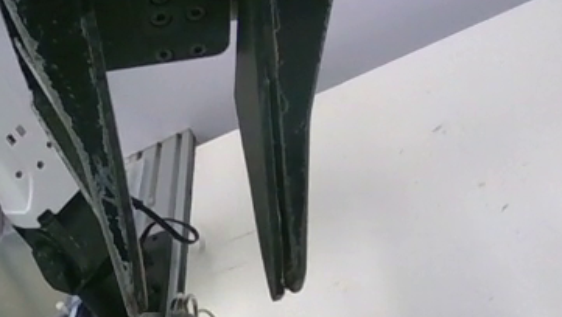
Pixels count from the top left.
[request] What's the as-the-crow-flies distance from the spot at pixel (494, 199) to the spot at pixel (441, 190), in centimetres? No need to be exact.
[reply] 5 cm
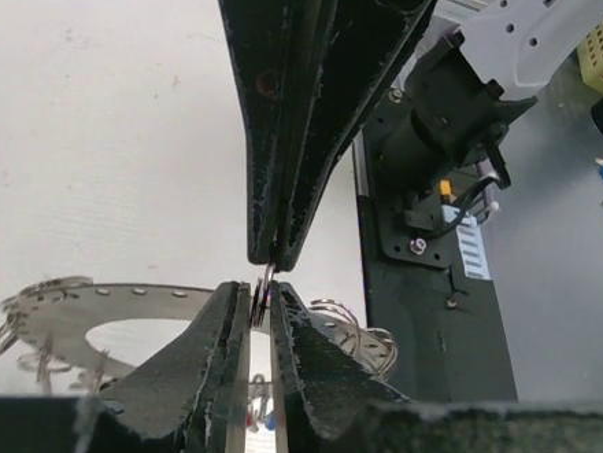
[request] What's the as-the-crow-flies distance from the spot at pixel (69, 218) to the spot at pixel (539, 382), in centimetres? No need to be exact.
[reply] 40 cm
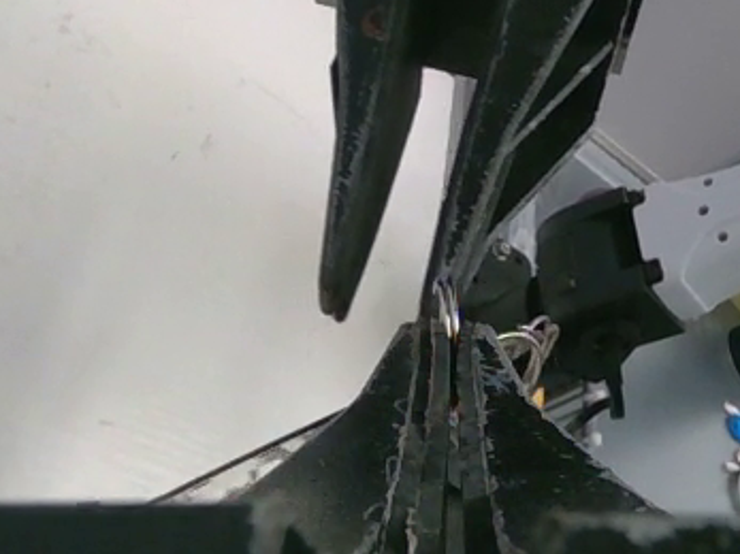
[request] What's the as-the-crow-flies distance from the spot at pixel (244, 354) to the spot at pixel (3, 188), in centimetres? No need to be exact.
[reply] 14 cm
